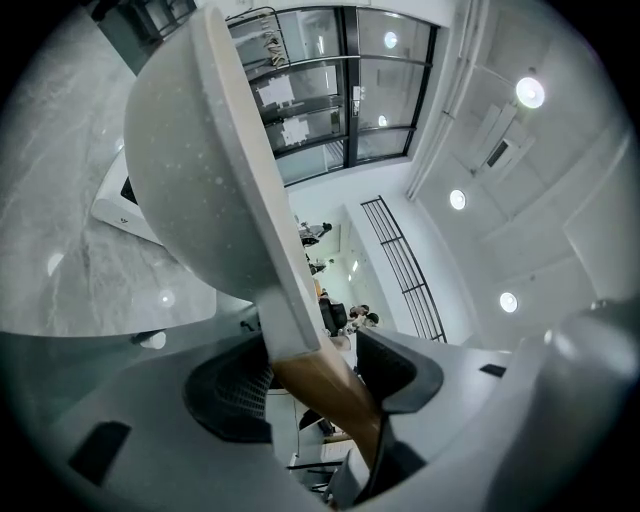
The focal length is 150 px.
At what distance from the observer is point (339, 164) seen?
3.289 metres

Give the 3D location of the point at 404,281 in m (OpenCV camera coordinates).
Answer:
(2.166, 0.628, 3.484)

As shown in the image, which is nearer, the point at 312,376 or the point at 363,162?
the point at 312,376

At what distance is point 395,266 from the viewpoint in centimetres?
362.6

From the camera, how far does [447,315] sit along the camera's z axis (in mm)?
3012

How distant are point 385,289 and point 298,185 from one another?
3.297 meters

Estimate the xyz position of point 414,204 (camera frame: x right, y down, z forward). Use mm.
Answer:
(2901, -1587, 3990)

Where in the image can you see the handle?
[329, 391]

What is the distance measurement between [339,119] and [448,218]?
3.534 metres

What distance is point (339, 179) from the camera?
3.349m

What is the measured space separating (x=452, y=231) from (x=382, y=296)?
256.7cm

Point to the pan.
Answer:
[190,170]

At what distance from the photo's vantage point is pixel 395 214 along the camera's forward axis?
3971 mm

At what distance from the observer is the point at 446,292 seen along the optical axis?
3.178m

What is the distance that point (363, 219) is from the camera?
13.496 ft

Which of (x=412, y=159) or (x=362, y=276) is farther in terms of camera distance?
(x=362, y=276)

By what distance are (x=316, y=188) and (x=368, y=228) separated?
1770 mm

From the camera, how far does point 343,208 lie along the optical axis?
4354 millimetres

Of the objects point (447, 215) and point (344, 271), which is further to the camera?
point (344, 271)
